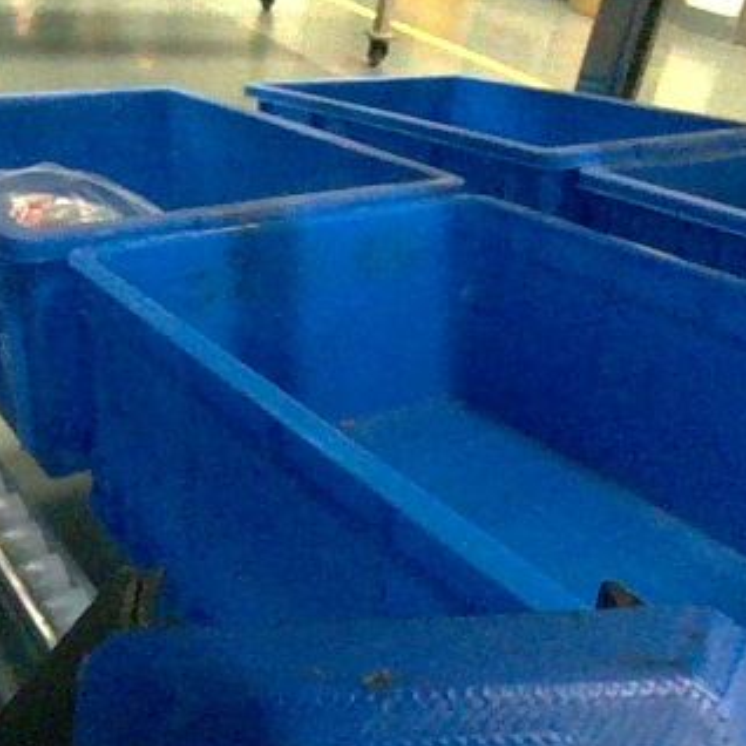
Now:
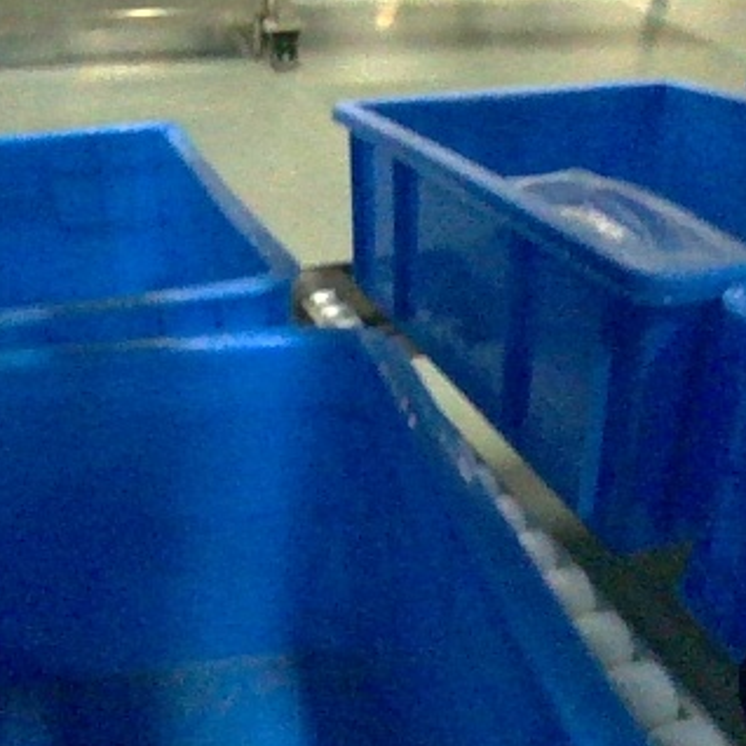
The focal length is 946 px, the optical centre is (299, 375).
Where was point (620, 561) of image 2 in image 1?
[69, 488]
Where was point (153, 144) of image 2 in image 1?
out of view
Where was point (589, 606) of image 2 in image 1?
[18, 521]
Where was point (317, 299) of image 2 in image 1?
out of view
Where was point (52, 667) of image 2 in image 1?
out of view
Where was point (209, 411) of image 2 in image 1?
out of view
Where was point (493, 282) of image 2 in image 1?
out of view
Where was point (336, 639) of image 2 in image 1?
out of view
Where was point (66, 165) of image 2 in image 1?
out of view
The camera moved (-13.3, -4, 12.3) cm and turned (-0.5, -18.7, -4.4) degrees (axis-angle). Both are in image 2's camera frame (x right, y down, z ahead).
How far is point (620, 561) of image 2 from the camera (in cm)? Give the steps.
In image 1: (69, 488)
Lens distortion: small
Without the rotation = (69, 488) rotated by (0.5, 18.7, 4.4) degrees = (375, 471)
Disparity in x = 375 - 620 = -245 px
Pixels from centre = 375 - 299 = 76 px
Depth = (focal length · move right - pixels from centre · move ahead) / disparity = (946 · (-13.3) - 76 · 12.3) / (-245) = (-12581.8 - 934.8) / (-245) = -13516.6 / (-245) = 55.2 cm
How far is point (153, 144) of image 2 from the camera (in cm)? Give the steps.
In image 1: out of view, so can't triangulate
Estimated depth ≈ 78.0 cm
